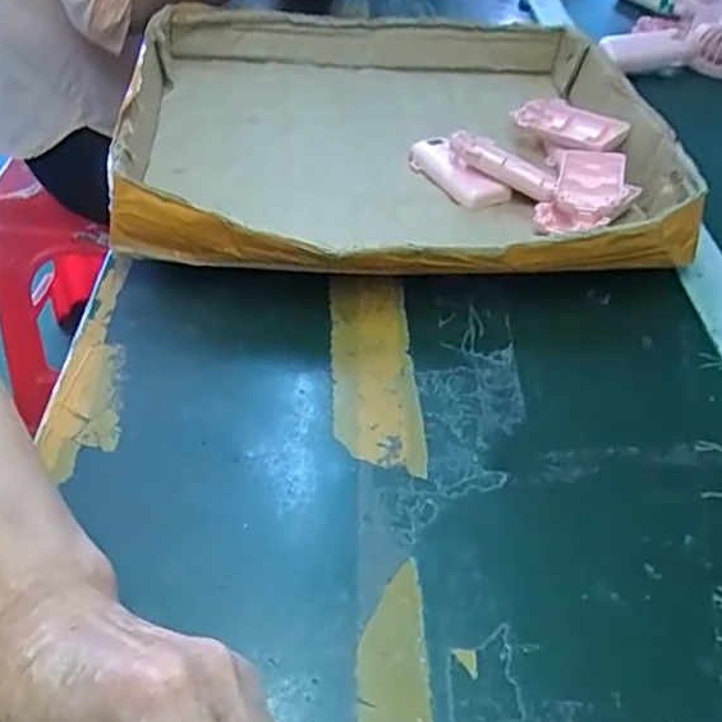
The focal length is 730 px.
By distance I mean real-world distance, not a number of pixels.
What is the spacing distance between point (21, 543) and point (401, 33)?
2.151 ft

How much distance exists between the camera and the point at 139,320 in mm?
454

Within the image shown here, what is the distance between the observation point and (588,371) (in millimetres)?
457

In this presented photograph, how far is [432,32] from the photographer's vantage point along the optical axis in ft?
2.512

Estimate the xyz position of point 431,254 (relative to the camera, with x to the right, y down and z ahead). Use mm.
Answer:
(42, -65, 448)

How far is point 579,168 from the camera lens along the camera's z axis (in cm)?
60.6

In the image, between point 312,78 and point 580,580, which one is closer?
point 580,580

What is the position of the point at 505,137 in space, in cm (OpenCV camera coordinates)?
(13.1, -20.3, 67.1)

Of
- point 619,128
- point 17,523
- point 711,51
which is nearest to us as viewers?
point 17,523

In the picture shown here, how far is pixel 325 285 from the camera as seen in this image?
491mm

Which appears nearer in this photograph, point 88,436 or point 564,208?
point 88,436

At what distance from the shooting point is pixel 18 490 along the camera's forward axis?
273 millimetres

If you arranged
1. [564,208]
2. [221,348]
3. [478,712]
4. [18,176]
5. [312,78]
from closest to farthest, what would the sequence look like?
1. [478,712]
2. [221,348]
3. [564,208]
4. [312,78]
5. [18,176]

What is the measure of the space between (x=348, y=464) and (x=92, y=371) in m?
0.162

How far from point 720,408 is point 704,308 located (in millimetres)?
89

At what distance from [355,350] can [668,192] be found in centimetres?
27.0

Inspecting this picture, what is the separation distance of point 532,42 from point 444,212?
0.298 m

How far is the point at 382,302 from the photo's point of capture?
486 millimetres

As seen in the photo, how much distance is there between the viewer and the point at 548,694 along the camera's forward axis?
310 mm

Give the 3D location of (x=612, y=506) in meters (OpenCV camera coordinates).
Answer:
(0.127, 0.074, 0.383)

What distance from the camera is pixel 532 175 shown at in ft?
1.898

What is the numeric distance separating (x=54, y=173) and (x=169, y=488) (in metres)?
0.780

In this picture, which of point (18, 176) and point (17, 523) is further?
point (18, 176)
